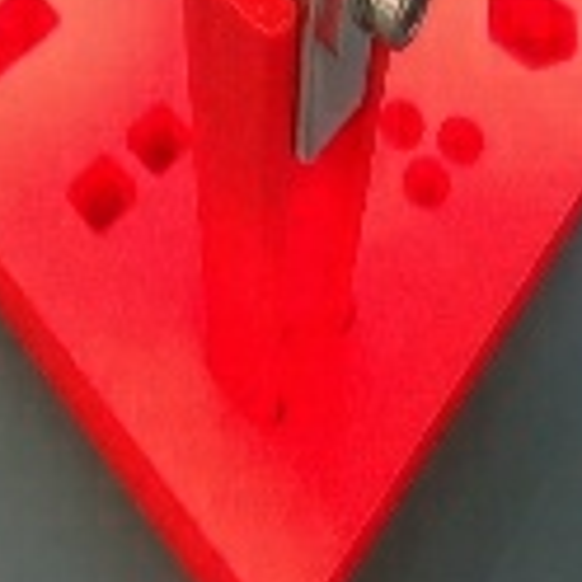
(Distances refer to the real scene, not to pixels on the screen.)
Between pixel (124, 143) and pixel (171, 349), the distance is 0.061 meters.
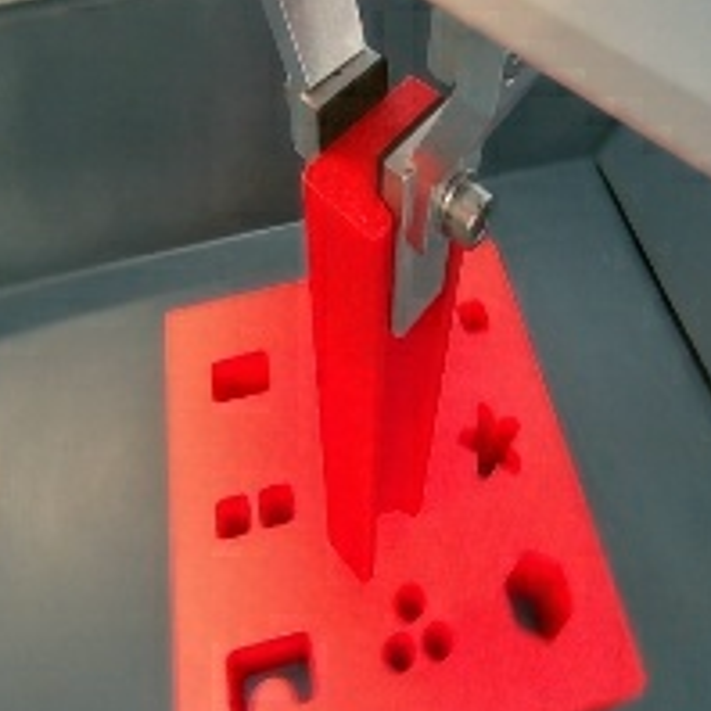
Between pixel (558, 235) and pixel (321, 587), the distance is 0.304 meters.
